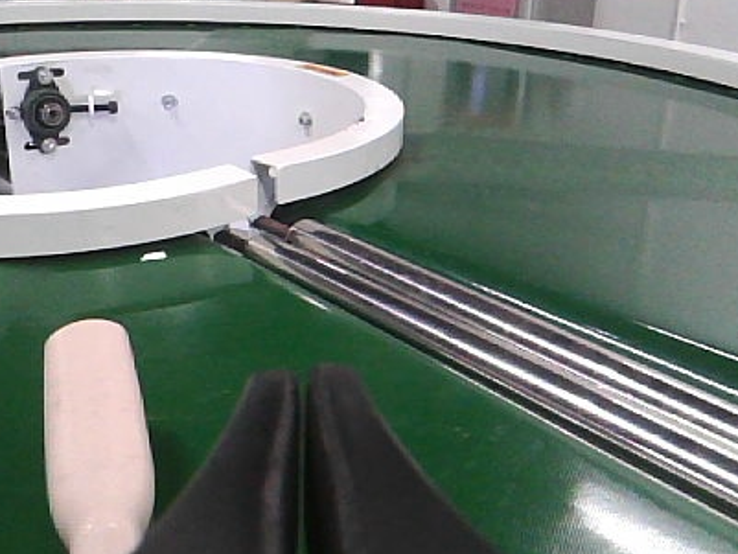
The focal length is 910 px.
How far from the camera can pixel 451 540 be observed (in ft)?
0.263

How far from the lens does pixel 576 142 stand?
94.9cm

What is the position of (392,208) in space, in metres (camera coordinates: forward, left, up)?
(0.750, -0.020, 0.056)

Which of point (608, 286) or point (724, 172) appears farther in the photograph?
point (724, 172)

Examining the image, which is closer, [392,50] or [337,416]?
[337,416]

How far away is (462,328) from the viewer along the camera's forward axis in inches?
21.83

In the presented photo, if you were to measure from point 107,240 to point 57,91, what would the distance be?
0.548 meters

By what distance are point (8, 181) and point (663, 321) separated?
2.702 ft

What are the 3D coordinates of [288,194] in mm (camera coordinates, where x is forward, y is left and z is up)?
(717, 64, 66)

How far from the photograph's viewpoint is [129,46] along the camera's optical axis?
143.3cm

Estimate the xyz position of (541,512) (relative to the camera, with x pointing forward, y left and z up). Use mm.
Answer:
(400, -72, -98)

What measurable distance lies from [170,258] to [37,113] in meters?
0.555

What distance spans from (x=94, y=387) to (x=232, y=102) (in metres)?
0.805

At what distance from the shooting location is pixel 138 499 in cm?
30.4

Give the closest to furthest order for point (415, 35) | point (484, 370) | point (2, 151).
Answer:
point (484, 370) → point (2, 151) → point (415, 35)

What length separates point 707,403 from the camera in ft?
1.600

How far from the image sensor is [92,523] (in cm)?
28.5

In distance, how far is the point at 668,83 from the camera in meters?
1.219

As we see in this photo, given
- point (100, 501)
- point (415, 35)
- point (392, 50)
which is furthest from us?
point (415, 35)

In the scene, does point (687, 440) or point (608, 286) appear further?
point (608, 286)

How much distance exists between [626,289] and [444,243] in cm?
13.5

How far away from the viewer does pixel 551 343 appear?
1.779ft

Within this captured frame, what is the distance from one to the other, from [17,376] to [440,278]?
0.280 meters
